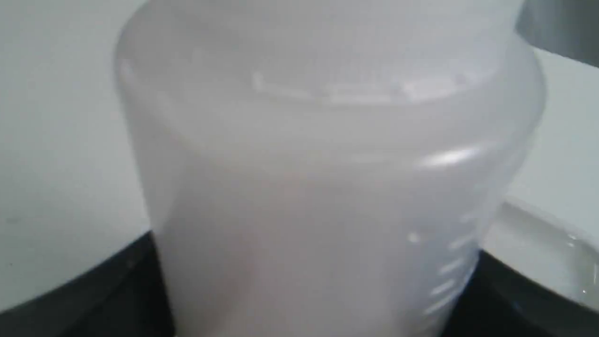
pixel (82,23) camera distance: 413 mm
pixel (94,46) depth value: 390 mm
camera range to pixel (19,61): 376 mm
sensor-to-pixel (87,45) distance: 391 mm
